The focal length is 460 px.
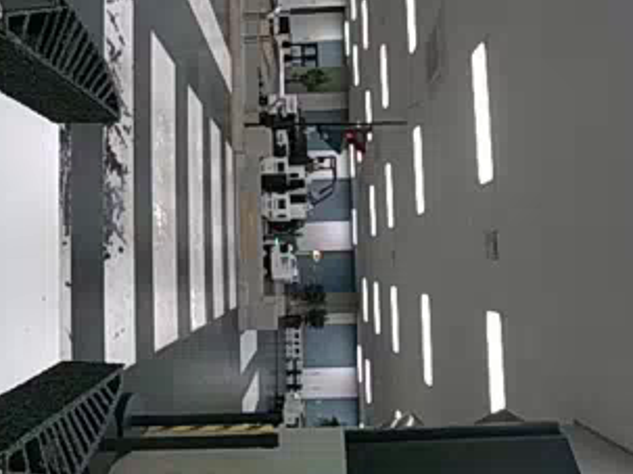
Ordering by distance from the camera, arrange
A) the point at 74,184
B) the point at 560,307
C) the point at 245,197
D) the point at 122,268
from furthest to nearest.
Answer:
the point at 245,197, the point at 560,307, the point at 122,268, the point at 74,184

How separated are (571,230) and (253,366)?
20.323 ft

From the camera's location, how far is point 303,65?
1379.2 centimetres

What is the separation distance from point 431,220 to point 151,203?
4.031 m

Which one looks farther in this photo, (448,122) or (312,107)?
(312,107)

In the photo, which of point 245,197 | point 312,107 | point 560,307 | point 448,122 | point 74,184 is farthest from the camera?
point 312,107

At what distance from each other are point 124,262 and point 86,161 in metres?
0.647

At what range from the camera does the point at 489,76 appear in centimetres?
407.9

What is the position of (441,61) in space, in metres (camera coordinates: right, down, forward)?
(1.463, -2.065, 5.428)

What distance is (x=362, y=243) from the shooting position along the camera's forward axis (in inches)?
498.97

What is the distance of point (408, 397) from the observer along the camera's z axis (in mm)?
7624

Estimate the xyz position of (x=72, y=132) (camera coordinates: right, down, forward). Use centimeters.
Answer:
(-111.6, -47.8, 200.1)

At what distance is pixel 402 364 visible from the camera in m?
8.055

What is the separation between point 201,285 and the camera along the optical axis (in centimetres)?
432.8

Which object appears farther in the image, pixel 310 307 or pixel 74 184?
pixel 310 307

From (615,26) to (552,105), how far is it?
2.182 ft

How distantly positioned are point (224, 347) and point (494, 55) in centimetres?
411.7

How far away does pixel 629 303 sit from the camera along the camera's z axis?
2.398 m

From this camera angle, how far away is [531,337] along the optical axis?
3.435 meters

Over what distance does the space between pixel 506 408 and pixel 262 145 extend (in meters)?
4.794

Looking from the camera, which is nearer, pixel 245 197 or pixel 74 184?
pixel 74 184

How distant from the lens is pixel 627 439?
8.013 feet

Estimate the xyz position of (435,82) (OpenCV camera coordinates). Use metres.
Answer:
(1.463, -1.916, 5.714)
